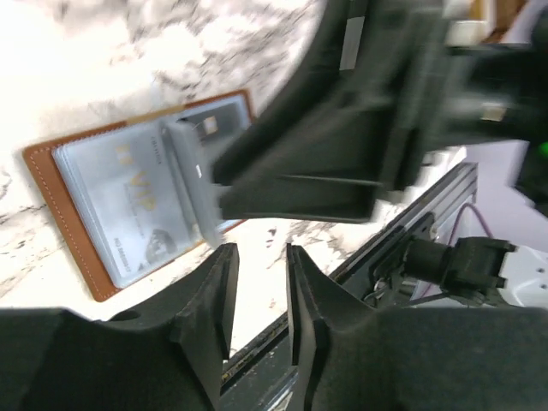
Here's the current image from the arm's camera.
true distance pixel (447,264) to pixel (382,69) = 405 mm
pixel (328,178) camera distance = 161 mm
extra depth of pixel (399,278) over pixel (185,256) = 253 mm
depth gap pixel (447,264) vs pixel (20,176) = 282 mm
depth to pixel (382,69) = 130 mm
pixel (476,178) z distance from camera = 700 mm
